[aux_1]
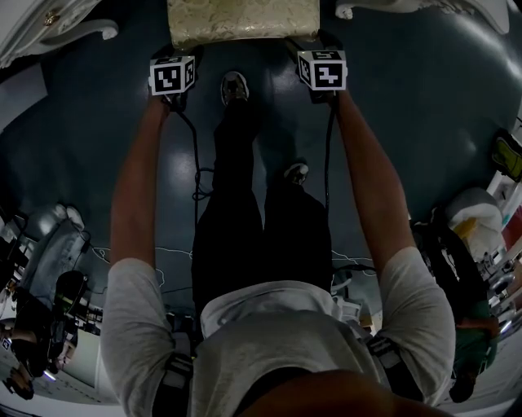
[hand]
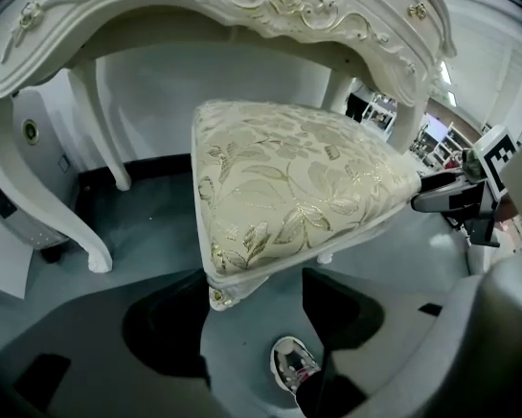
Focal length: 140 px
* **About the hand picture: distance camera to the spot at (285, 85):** 47.2 cm
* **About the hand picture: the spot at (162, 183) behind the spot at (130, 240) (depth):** 17.3 cm
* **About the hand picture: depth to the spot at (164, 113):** 41.5 cm
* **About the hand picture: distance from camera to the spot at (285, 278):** 45.2 cm
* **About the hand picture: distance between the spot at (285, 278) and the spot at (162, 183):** 65.4 cm
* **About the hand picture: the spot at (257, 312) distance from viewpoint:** 38.2 cm
